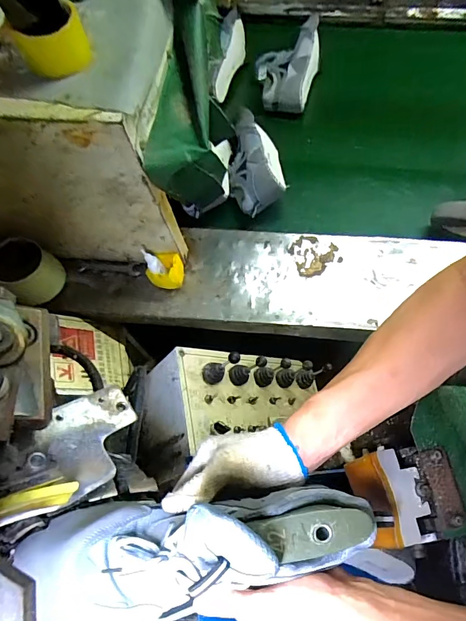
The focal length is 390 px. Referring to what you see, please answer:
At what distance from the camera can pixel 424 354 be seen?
35.3 cm

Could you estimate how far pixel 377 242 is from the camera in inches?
35.57

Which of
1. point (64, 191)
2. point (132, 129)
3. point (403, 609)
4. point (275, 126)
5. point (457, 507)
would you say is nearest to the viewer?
point (403, 609)

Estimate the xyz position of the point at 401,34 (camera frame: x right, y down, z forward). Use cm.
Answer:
(49.1, -73.7, 121.9)

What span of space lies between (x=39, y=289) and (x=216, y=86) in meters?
0.686

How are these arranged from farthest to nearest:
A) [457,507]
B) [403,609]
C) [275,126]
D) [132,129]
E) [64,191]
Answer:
[275,126]
[64,191]
[132,129]
[457,507]
[403,609]

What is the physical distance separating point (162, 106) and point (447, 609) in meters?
0.823

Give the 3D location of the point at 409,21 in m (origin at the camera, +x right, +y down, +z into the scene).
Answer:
(0.509, -0.768, 1.216)

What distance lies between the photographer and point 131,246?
0.905 metres

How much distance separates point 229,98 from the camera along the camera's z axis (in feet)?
4.049

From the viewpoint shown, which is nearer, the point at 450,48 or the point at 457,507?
the point at 457,507

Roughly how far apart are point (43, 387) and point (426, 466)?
383 mm

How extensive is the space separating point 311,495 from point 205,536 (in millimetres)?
122

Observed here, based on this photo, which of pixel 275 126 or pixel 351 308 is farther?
pixel 275 126

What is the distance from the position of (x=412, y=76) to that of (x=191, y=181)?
0.742m

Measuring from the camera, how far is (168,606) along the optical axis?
0.993 ft

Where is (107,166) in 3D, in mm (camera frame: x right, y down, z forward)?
(-186, -207, 721)

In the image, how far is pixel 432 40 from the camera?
119.8 centimetres

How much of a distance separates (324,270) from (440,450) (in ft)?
1.805

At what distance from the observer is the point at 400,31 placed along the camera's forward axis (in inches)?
48.21

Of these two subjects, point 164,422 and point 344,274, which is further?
point 344,274

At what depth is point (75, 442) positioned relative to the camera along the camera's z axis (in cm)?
38.2

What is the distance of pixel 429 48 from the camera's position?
1.198m
